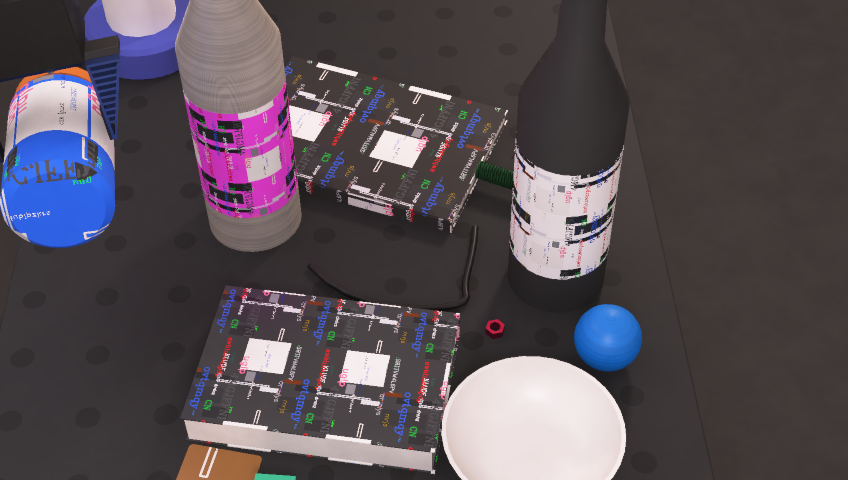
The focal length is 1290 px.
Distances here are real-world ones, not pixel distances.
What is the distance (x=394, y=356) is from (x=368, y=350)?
0.020m

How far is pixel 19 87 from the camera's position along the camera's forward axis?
2.935 ft

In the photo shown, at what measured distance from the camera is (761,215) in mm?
1892

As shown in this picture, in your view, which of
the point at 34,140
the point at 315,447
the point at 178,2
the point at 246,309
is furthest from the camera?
the point at 178,2

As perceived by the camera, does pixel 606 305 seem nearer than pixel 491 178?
Yes

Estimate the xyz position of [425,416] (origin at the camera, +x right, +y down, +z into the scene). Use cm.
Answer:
(0.1, 12.3, 89.7)

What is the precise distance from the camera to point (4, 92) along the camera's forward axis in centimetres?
208.9

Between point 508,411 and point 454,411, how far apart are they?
46 millimetres

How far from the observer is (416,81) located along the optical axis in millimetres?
1175

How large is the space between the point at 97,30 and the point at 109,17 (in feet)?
0.065

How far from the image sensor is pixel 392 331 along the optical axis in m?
0.947

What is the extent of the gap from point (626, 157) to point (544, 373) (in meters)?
0.261

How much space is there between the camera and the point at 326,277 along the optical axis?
1012 mm

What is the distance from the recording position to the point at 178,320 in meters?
0.992

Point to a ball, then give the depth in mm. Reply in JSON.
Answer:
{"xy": [607, 337], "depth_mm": 921}

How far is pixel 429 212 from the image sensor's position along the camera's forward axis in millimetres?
1047

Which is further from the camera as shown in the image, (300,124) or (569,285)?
(300,124)

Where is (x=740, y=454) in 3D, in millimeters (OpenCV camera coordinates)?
(398, 270, 1619)
